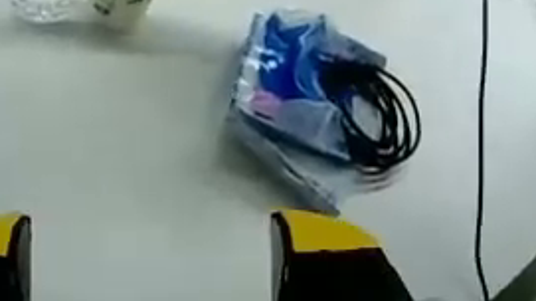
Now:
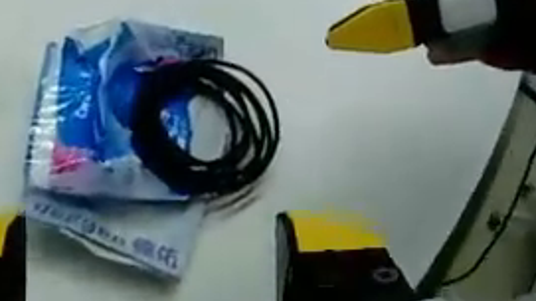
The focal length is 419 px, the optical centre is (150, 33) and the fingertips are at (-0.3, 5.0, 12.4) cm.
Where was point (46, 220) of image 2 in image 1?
[251, 134]
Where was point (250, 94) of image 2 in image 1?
[399, 103]
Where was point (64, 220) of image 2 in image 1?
[258, 144]
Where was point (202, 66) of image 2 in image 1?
[371, 71]
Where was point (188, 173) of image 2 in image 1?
[354, 140]
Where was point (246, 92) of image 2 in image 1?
[396, 101]
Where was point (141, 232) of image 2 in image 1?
[309, 174]
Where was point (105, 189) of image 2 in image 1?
[296, 130]
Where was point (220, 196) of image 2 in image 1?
[366, 171]
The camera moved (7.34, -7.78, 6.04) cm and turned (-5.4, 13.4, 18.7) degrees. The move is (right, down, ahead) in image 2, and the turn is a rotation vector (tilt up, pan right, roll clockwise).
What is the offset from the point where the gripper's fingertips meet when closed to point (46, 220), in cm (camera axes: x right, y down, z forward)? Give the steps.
In image 1: (251, 134)
Lens distortion: too large to triangulate
Depth ≈ 21.1 cm
Right of the camera ≈ -5.8 cm
Down from the camera ≈ 10.4 cm
Offset = (right, down, depth) − fingertips = (-5.8, 10.4, 21.1) − (-0.3, 5.0, 12.4) = (-5.5, 5.4, 8.7) cm
If I closed now, would that point be between the fingertips? no
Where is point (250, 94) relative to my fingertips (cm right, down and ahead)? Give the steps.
In image 1: (399, 103)
Lens distortion: large, but it mostly cancels out here
With the camera's turn undone = (399, 103) rotated by (5.4, -13.4, -18.7) degrees = (284, -1)
Shift in y = -1 − 94 = -95 px
Pixels from centre = -1 − 33 = -34 px
Depth = (focal length × move down − pixels from centre × move ahead) / shift = (419 × (-7.78) − (-34) × 6.04) / (-95) = (-3259.82 − (-205.36)) / (-95) = -3054.46 / (-95) = 32.2 cm
Right of the camera ≈ 7.9 cm
Down from the camera ≈ 4.8 cm
Offset = (right, down, depth) − fingertips = (7.9, 4.8, 32.2) − (-0.3, 5.0, 12.4) = (8.2, -0.2, 19.8) cm
If I closed now, would that point be between the fingertips? no
